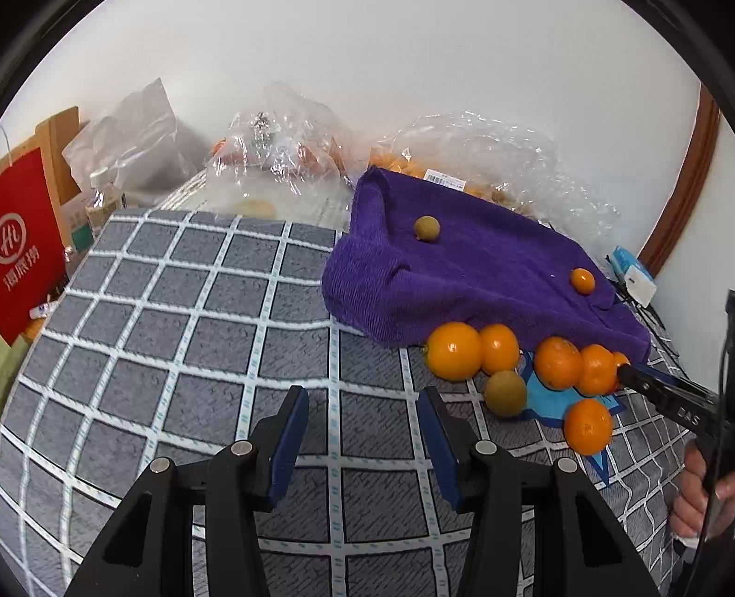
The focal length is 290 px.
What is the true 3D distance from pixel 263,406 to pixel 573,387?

225 millimetres.

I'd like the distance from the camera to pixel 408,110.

391 millimetres.

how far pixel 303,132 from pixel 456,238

210 millimetres.

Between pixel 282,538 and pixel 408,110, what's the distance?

519 millimetres.

